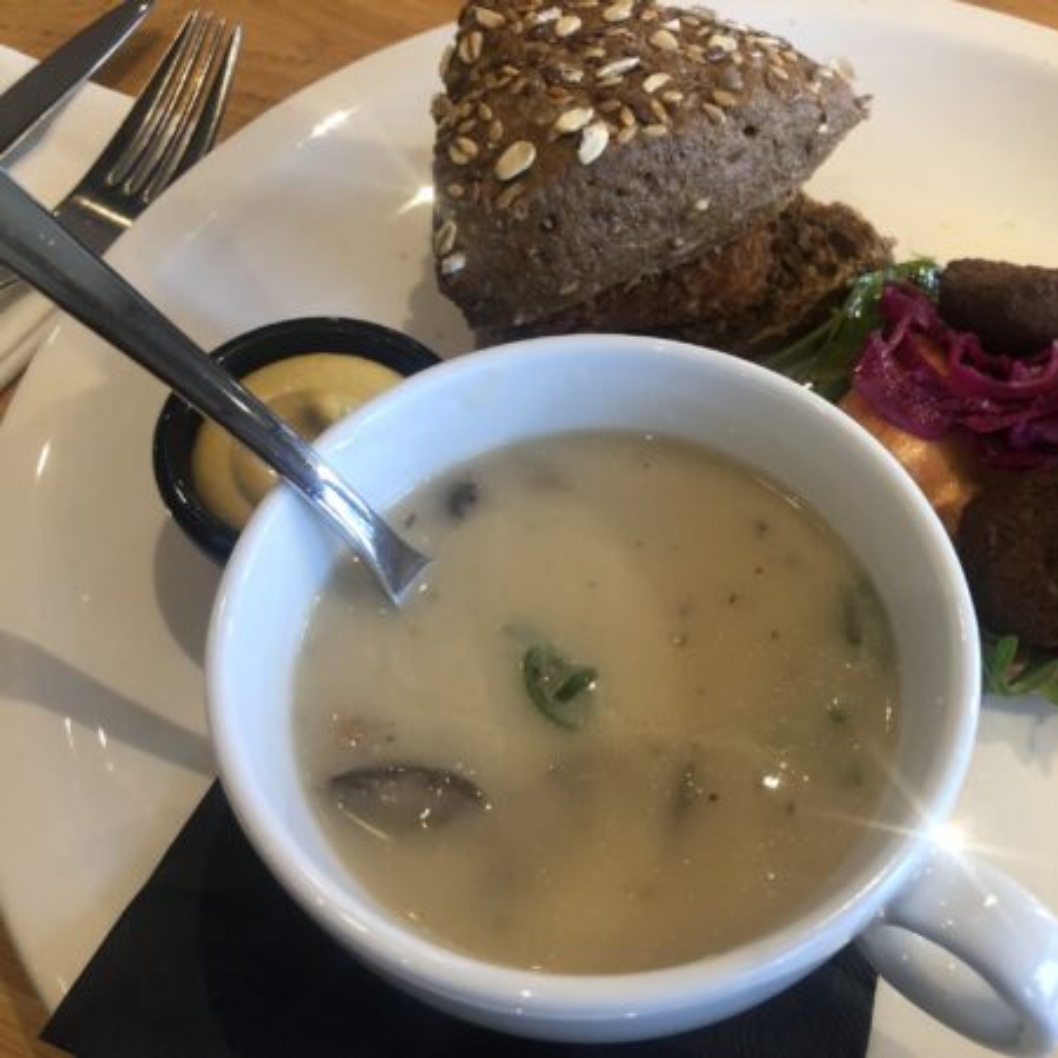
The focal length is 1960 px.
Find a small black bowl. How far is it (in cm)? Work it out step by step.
Position in the image: (243, 365)
Opposite edges: (161, 492), (363, 320)
Span in the image = sqrt((363 - 161)^2 + (492 - 320)^2) = 265 px
True span ≈ 5.3 cm
Depth = focal length * true span / span in the image = 1960 * 5.3 / 265 = 39.2 cm
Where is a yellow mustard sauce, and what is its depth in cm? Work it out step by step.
Position in the image: (292, 403)
Opposite edges: (201, 494), (365, 358)
Span in the image = sqrt((365 - 201)^2 + (494 - 358)^2) = 213 px
True span ≈ 4.3 cm
Depth = focal length * true span / span in the image = 1960 * 4.3 / 213 = 39.6 cm
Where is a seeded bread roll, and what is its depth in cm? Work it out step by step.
Position in the image: (734, 285)
Opposite edges: (485, 342), (889, 243)
Span in the image = sqrt((889 - 485)^2 + (342 - 243)^2) = 416 px
True span ≈ 9.2 cm
Depth = focal length * true span / span in the image = 1960 * 9.2 / 416 = 43.3 cm
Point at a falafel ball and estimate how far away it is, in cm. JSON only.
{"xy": [1049, 556], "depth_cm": 38.7}
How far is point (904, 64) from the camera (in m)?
0.48
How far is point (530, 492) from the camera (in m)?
0.34
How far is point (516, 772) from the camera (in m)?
0.32
